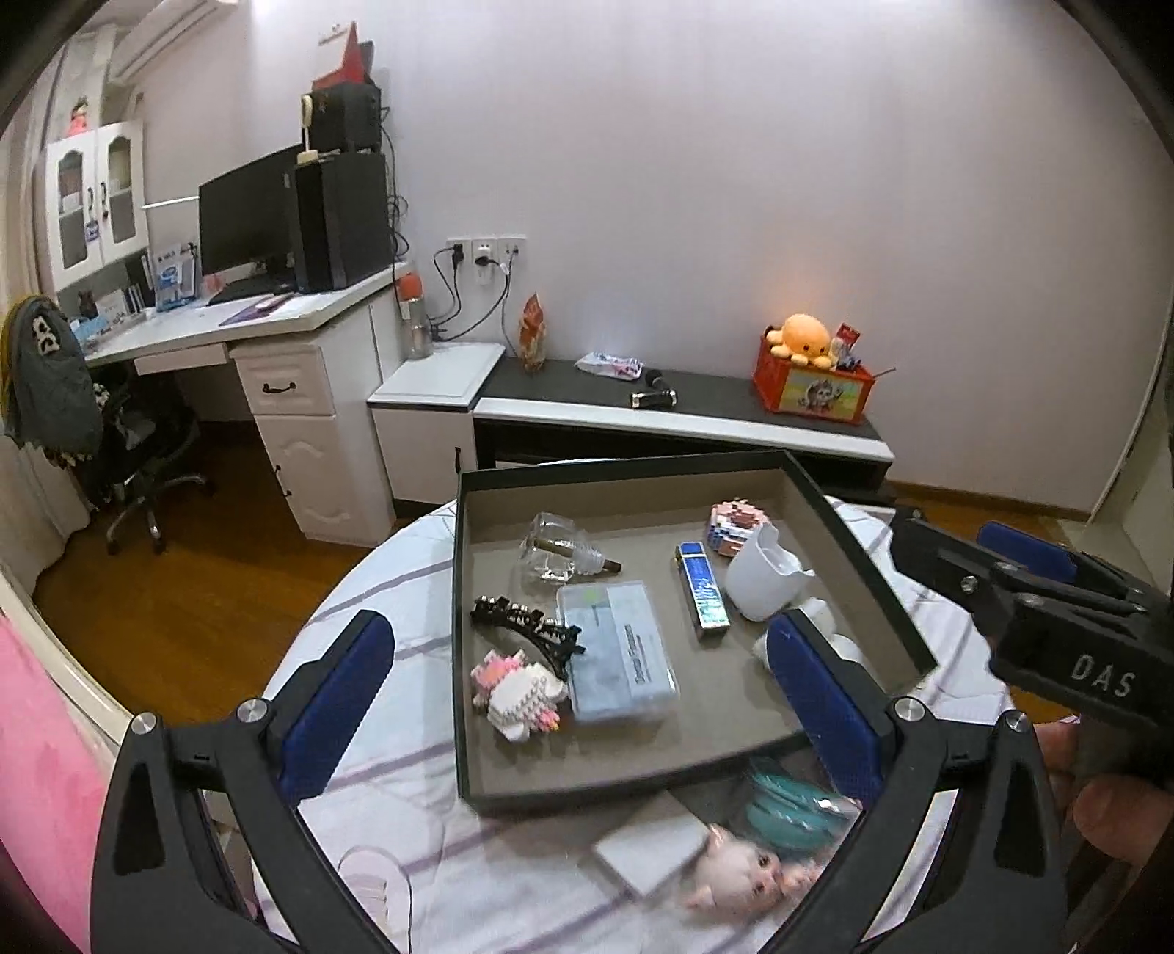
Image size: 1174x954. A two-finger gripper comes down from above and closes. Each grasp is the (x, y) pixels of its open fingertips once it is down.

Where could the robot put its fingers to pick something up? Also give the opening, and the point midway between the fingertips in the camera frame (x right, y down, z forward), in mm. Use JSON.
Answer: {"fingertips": [[718, 555], [814, 602]], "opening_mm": 76, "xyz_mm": [130, 65, 284]}

